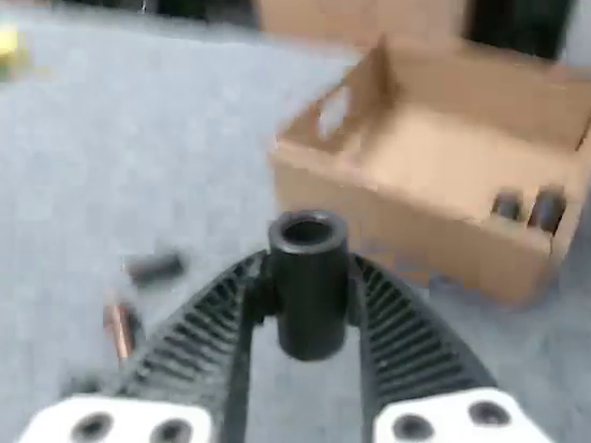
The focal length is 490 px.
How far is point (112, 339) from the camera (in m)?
0.295
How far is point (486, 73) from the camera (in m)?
0.411
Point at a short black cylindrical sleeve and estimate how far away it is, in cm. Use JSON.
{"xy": [309, 288], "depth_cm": 11.9}
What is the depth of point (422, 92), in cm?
44.8
